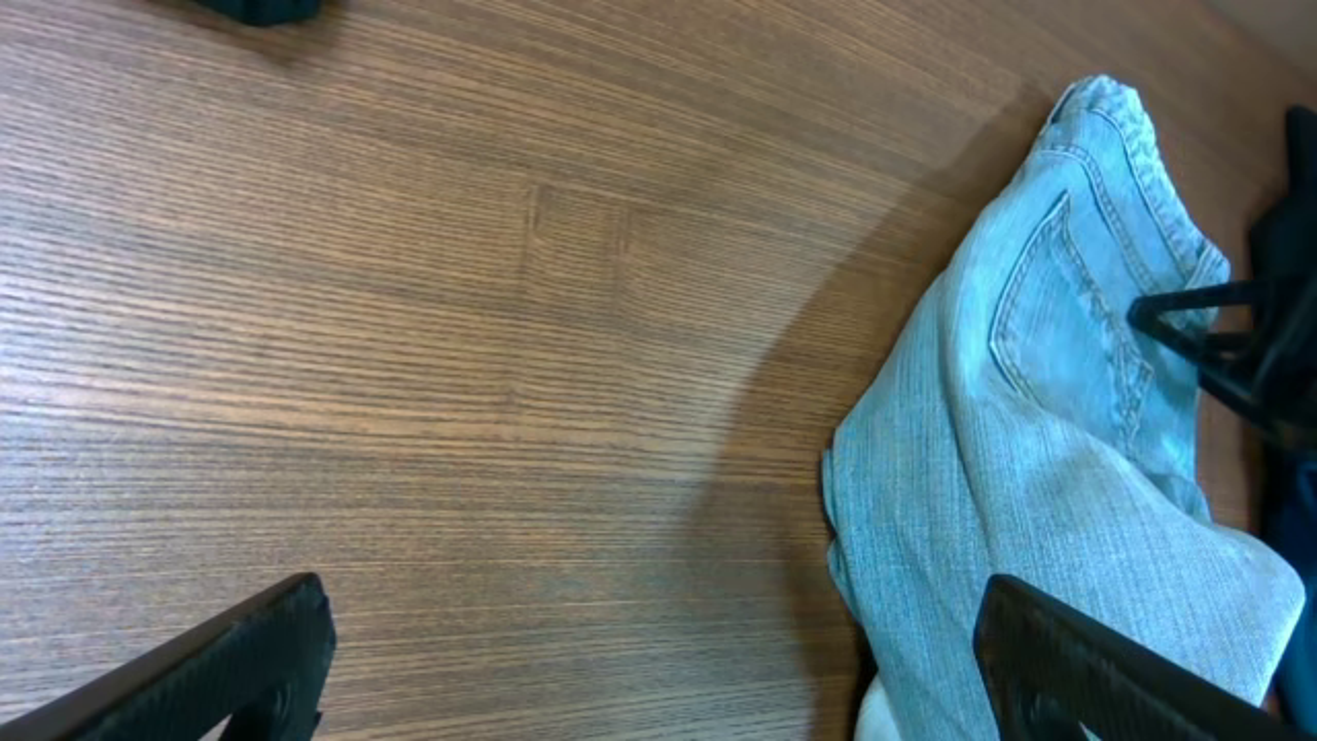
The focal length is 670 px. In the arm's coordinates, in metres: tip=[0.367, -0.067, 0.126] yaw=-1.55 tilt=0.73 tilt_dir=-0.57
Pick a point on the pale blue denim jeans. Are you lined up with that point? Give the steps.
Pale blue denim jeans: pixel (1009, 462)
Going straight down, the gripper lands at: (464, 523)
Error right in the picture ~ 0.174 m
Error up in the picture ~ 0.023 m
Picture right, in the arm's axes = (cos(yaw), sin(yaw)) = (cos(-1.55), sin(-1.55)) = (0.021, -1.000)
Picture up, in the arm's axes = (-sin(yaw), cos(yaw)) = (1.000, 0.021)
Move = error right * picture right + error up * picture up = 0.174 * (0.021, -1.000) + 0.023 * (1.000, 0.021) = (0.027, -0.174) m
Target = tip + move = (0.367, -0.067) + (0.027, -0.174) = (0.394, -0.241) m
Distance to move = sqrt(0.027**2 + (-0.174)**2) = 0.176 m
Lined up (within 0.02 m)? 0.176 >= 0.02, so no
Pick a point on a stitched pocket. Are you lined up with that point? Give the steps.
Stitched pocket: pixel (1066, 357)
Going straight down, the gripper lands at: (464, 523)
Error right in the picture ~ 0.282 m
Error up in the picture ~ 0.076 m
Picture right, in the arm's axes = (cos(yaw), sin(yaw)) = (cos(-1.55), sin(-1.55)) = (0.021, -1.000)
Picture up, in the arm's axes = (-sin(yaw), cos(yaw)) = (1.000, 0.021)
Move = error right * picture right + error up * picture up = 0.282 * (0.021, -1.000) + 0.076 * (1.000, 0.021) = (0.082, -0.280) m
Target = tip + move = (0.367, -0.067) + (0.082, -0.280) = (0.449, -0.347) m
Distance to move = sqrt(0.082**2 + (-0.280)**2) = 0.292 m
Lined up (within 0.02 m)? 0.292 >= 0.02, so no
